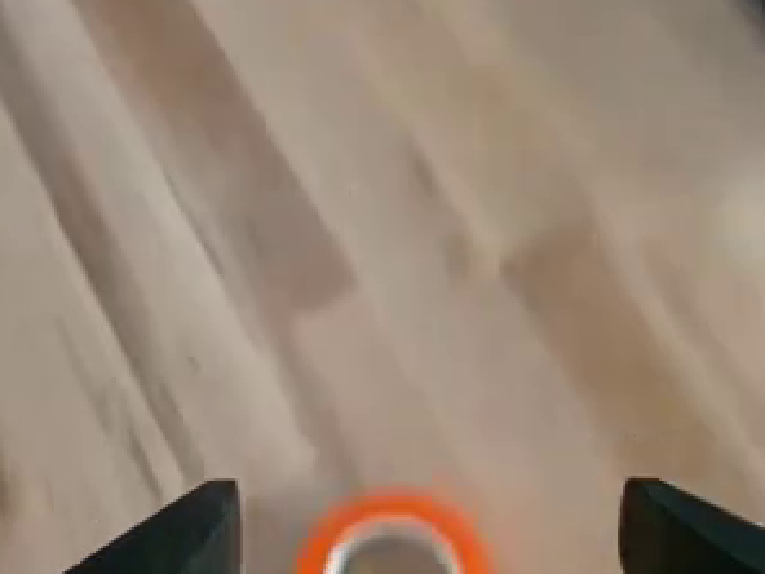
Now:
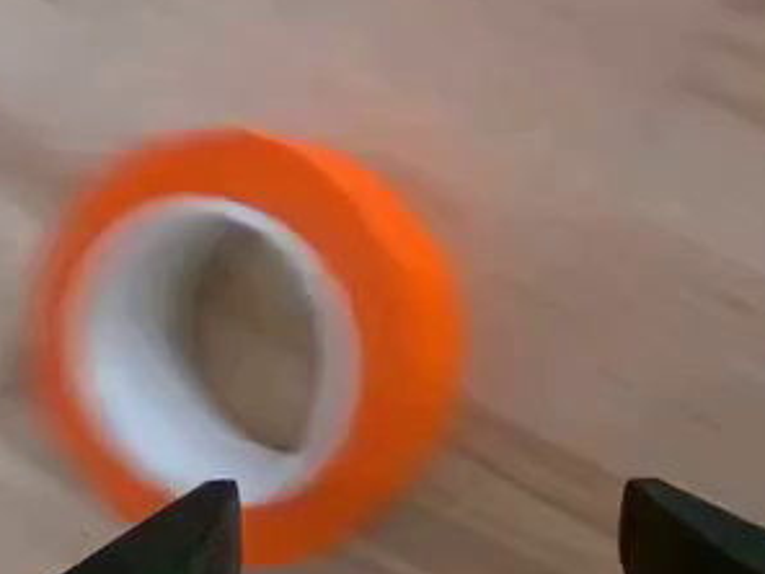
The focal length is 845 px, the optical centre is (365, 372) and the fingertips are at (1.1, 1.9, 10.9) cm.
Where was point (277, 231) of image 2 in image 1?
[439, 537]
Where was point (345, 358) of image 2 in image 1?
out of view
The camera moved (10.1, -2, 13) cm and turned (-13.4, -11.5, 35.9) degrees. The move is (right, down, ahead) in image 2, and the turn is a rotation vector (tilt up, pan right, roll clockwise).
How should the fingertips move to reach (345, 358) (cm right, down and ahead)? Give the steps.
Same point in image 1: out of view, so can't triangulate
Estimated depth ≈ 11.6 cm
Right of the camera = (x − centre x) × depth / focal length = (345 − 365) × 11.6 / 845 = -0.3 cm
Down from the camera = (y − centre y) × depth / focal length = (358 − 372) × 11.6 / 845 = -0.2 cm
Offset = (right, down, depth) − fingertips = (-0.3, -0.2, 11.6) − (1.1, 1.9, 10.9) = (-1.4, -2.1, 0.7) cm
Would closing now pinch that exact spot? maybe
